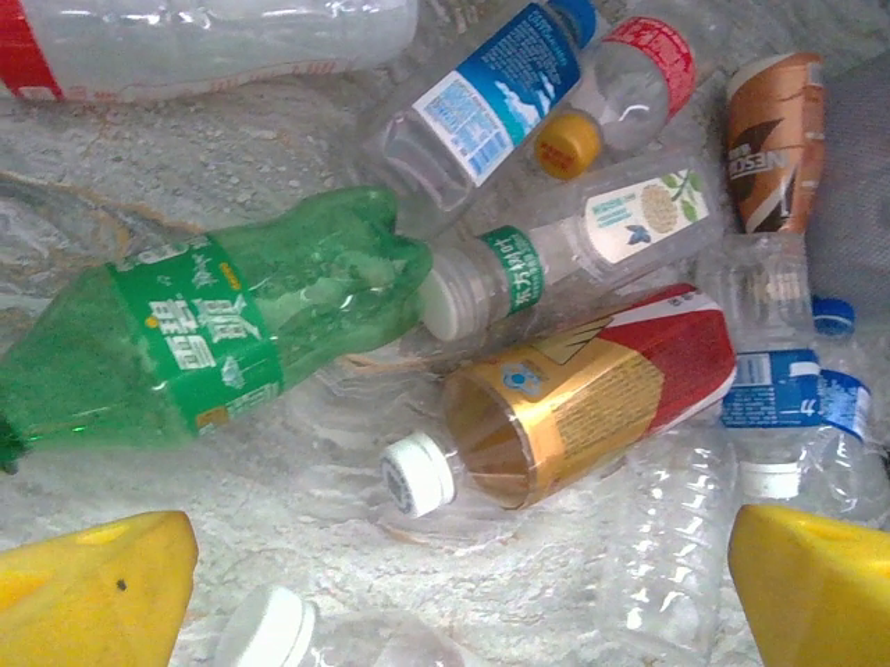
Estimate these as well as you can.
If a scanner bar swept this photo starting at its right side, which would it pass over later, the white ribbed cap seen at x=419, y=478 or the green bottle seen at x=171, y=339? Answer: The green bottle.
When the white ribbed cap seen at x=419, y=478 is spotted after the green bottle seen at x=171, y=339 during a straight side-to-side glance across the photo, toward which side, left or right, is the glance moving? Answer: Right.
